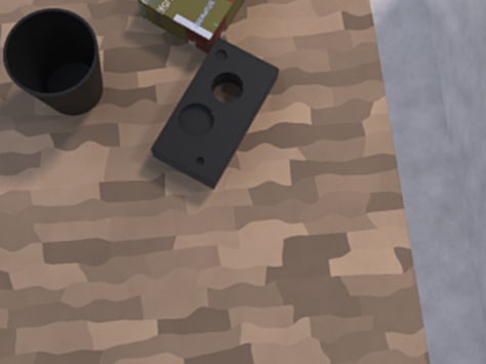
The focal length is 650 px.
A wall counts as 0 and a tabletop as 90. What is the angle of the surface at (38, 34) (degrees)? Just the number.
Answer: 8
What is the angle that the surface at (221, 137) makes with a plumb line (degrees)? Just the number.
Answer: 90
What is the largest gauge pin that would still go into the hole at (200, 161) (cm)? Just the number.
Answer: 0.9
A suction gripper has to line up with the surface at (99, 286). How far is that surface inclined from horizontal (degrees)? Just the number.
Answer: 0
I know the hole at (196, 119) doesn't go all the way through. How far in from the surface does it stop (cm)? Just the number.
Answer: 0.7
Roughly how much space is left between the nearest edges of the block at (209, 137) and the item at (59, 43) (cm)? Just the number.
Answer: 7.7
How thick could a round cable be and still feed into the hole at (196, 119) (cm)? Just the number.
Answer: 3.7
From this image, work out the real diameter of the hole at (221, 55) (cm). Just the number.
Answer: 1.3
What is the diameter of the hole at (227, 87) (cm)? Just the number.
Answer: 3.4
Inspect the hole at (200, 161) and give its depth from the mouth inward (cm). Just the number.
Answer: 0.4
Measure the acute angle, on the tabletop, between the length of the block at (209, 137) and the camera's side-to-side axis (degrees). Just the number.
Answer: 61
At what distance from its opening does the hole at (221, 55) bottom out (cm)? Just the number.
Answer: 0.4
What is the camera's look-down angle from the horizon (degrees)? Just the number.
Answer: 78
